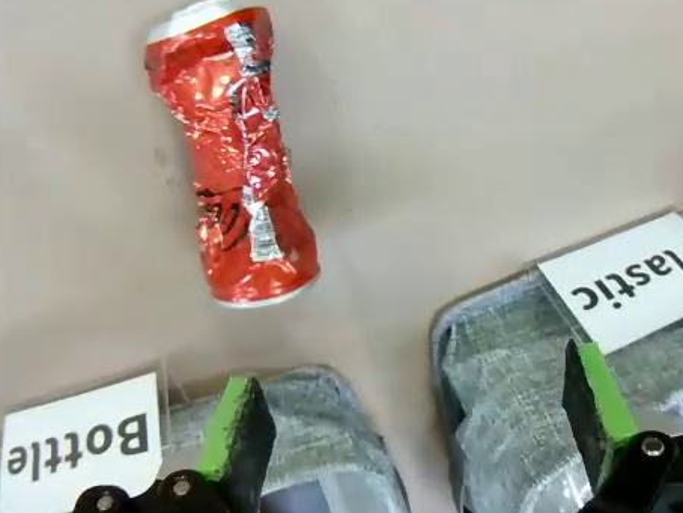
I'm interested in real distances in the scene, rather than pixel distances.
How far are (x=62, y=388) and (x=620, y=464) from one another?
0.289 metres

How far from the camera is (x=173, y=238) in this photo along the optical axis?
0.260 metres

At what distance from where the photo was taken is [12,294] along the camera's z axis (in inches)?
9.97

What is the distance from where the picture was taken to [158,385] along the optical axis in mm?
283

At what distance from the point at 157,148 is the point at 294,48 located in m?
0.078

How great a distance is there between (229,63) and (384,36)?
0.277 ft

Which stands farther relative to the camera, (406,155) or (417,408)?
(417,408)

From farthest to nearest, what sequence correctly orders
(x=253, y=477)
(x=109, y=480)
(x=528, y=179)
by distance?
(x=528, y=179), (x=109, y=480), (x=253, y=477)

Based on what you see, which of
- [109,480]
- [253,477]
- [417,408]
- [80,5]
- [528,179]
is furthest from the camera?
[417,408]

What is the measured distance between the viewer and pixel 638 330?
0.255 meters

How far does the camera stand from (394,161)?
10.46 inches

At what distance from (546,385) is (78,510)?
21.6cm

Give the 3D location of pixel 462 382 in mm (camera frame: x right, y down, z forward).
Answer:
(64, 68, 281)

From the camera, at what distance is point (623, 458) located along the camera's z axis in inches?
3.46

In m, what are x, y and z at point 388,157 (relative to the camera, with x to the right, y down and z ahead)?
(0.023, -0.049, 0.264)

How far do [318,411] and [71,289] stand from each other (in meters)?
0.142

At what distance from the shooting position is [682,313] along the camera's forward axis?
255 millimetres

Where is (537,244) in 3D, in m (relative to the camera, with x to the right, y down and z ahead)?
(0.113, -0.006, 0.301)

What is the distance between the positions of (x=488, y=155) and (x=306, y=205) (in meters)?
0.098

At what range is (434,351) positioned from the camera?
310 millimetres

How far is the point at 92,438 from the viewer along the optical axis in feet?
0.868

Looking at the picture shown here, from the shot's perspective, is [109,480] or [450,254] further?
[450,254]

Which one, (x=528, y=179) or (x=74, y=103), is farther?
(x=528, y=179)
